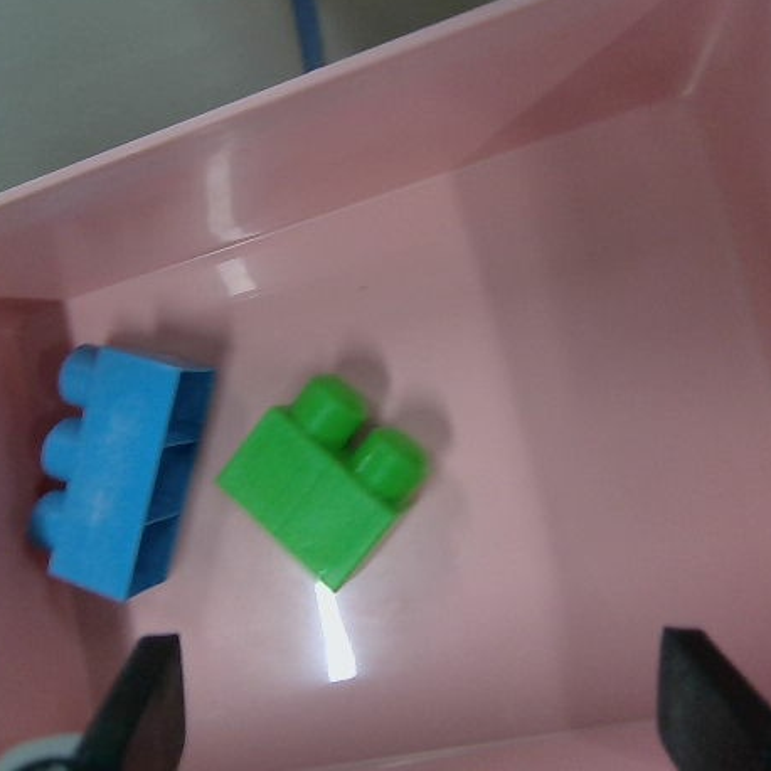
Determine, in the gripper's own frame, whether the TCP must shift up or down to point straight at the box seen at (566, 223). In the tool frame, pointing straight at the box seen at (566, 223) requires the gripper to move up.
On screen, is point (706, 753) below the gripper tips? Yes.
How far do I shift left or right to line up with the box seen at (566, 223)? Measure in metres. Centering the tool tip on the box seen at (566, 223) calls for a sideways translation of 0.067 metres right.
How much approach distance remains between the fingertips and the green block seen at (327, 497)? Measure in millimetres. Counting only the direction the gripper points, the green block seen at (327, 497) is ahead of the jaw tips by 128 millimetres.
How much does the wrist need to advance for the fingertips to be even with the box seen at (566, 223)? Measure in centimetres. In the pointing direction, the distance still to close between the jaws and the box seen at (566, 223) is 15.1 centimetres.
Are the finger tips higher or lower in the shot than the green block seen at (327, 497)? The finger tips are lower in the shot.
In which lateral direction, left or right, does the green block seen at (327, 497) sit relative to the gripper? From the hand's current position, the green block seen at (327, 497) is to the left.
